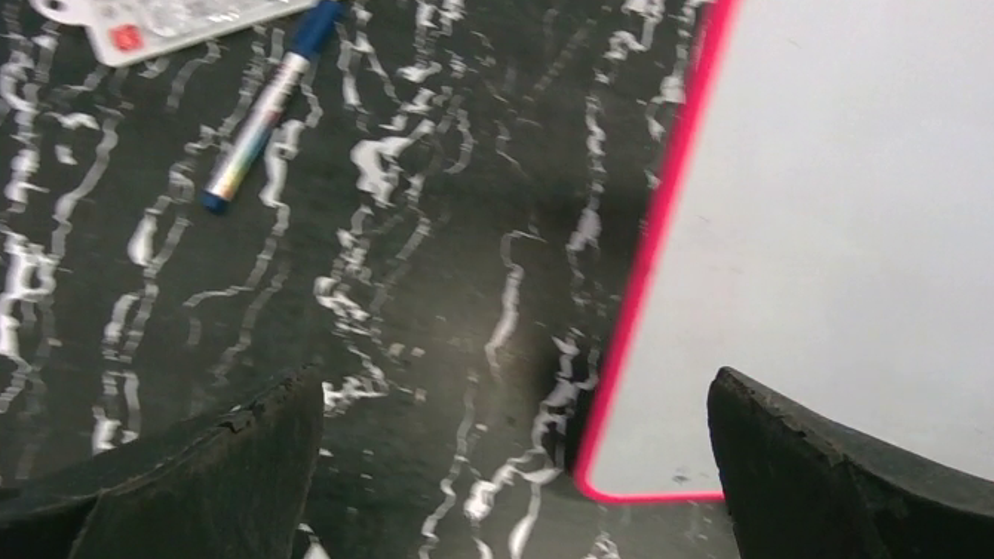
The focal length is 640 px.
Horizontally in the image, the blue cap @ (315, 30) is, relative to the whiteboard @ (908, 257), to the left.
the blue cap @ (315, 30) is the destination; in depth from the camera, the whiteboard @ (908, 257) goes farther
